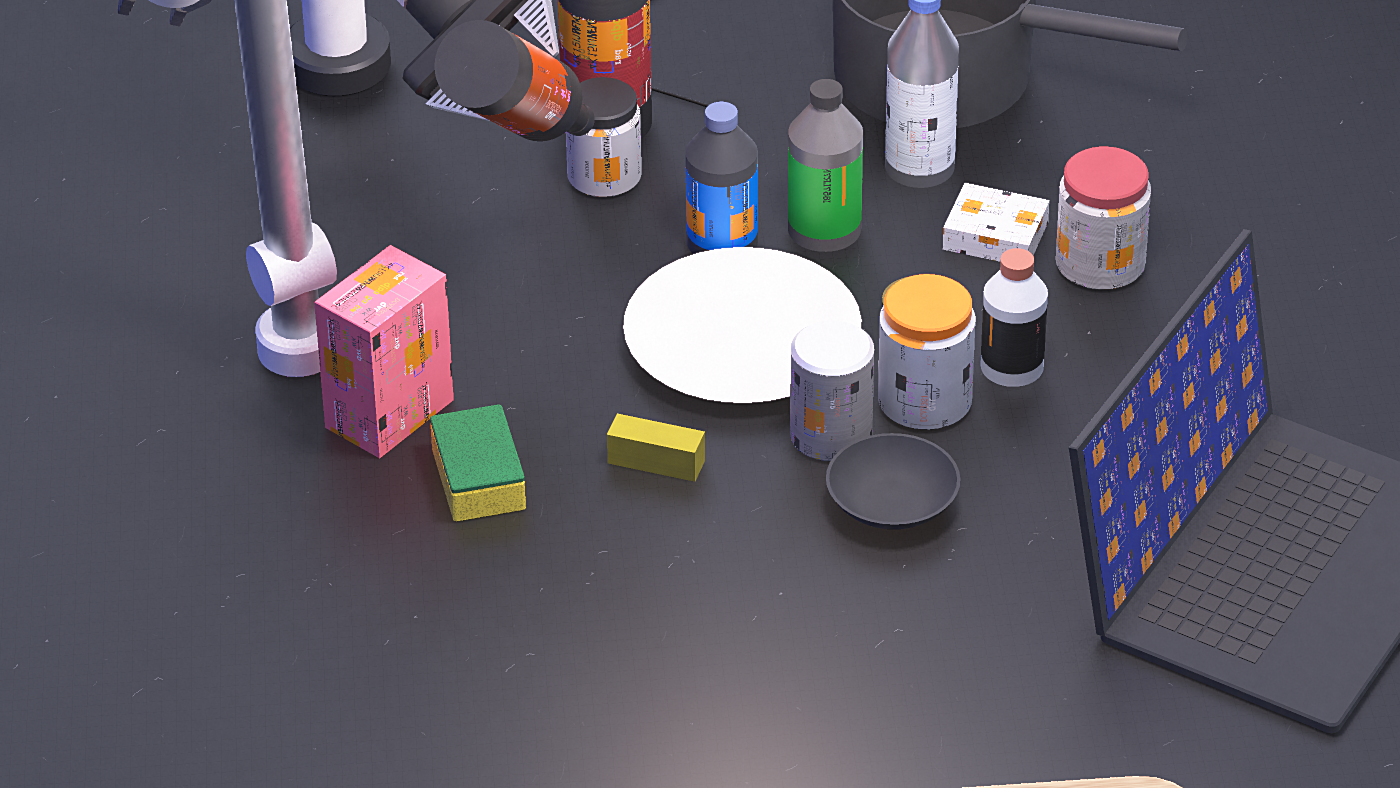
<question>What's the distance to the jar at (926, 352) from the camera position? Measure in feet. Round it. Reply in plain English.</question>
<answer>The distance between the lens and the jar at (926, 352) is 13ft.</answer>
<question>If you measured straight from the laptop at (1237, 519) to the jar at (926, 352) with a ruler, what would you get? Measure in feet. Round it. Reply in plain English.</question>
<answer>The distance separating the laptop at (1237, 519) and the jar at (926, 352) is roughly 1ft.</answer>
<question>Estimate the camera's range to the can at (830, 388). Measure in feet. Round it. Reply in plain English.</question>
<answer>The distance from the camera to the can at (830, 388) comes out to 13ft.</answer>
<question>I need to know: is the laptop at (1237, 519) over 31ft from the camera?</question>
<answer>nope</answer>
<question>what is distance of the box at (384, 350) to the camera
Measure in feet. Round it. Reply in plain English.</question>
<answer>From the lens, the box at (384, 350) is about 13ft away.</answer>
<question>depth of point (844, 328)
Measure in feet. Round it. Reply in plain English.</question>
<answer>Point (844, 328) sits 13ft from the camera.</answer>
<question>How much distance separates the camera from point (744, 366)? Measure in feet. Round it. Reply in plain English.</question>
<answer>Point (744, 366) lies at roughly 13ft from the camera.</answer>
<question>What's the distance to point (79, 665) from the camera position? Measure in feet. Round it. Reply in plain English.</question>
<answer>Seen from the camera, point (79, 665) lies at a depth of 13ft.</answer>
